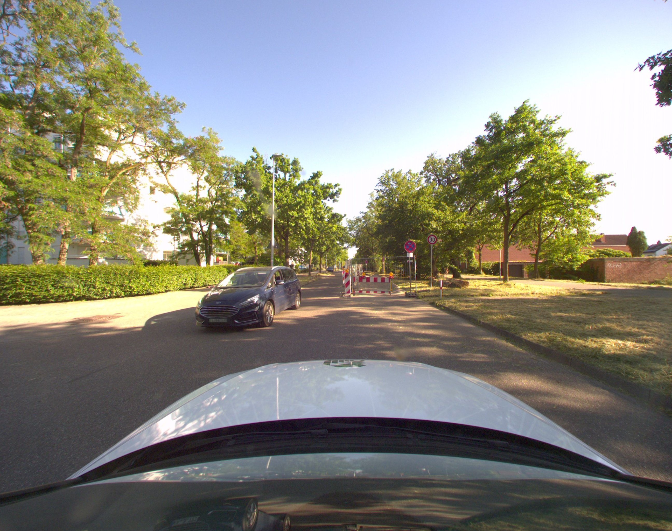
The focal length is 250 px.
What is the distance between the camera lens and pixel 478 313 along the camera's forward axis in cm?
729

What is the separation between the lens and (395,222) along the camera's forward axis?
20.2 metres

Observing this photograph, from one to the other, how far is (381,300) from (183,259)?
24.7 meters

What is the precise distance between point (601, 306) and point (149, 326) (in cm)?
1399

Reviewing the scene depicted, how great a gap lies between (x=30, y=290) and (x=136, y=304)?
12.6ft

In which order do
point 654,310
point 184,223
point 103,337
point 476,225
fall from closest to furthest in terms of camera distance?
point 103,337 → point 654,310 → point 476,225 → point 184,223

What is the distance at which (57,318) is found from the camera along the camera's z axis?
26.8 feet

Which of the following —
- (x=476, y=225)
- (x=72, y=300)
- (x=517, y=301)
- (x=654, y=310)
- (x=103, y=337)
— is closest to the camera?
(x=103, y=337)

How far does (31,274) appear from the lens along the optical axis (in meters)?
10.1

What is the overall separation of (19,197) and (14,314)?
30.7 feet

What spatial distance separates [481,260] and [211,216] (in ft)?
112

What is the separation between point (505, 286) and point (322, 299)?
10.8 meters

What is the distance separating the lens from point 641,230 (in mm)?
26793

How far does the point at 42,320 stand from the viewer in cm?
784

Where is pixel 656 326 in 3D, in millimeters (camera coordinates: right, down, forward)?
(6387, 1251, 5092)

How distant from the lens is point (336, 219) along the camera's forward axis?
1379 inches

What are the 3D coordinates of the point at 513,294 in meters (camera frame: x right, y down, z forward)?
(8.48, 1.50, 12.31)

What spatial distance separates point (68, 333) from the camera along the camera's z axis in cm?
663

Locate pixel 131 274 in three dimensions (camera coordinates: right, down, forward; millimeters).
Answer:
(-10230, 529, 12314)

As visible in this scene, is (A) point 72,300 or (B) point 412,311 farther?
(A) point 72,300

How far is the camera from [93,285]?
36.9 ft

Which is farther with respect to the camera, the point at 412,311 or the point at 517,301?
the point at 517,301

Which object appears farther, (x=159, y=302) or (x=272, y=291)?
(x=159, y=302)
